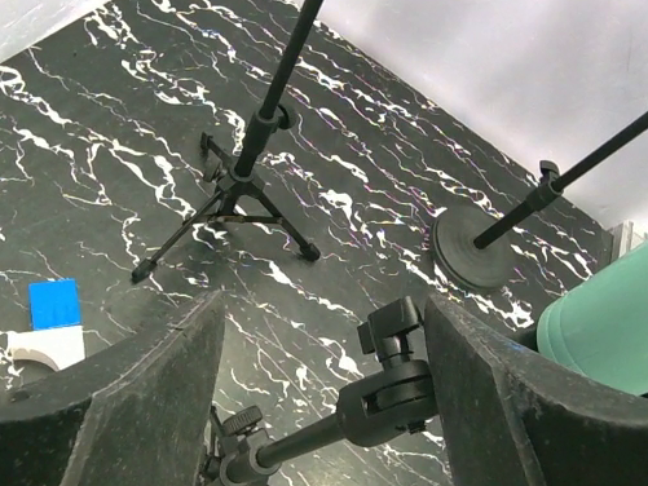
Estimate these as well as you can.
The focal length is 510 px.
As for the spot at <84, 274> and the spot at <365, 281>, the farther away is the spot at <365, 281>.
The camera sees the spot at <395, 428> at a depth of 14.8 centimetres.
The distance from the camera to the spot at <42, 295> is 38.1 centimetres.
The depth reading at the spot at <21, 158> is 46.1 centimetres.
